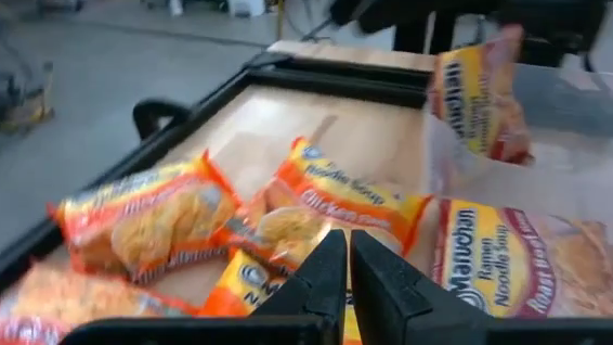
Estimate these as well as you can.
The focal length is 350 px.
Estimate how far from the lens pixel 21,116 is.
226.3cm
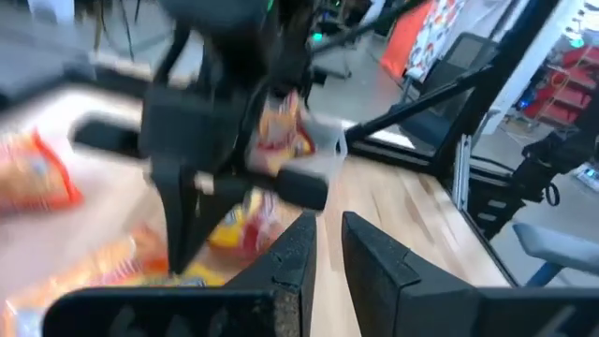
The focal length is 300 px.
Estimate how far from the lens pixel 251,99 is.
19.3cm
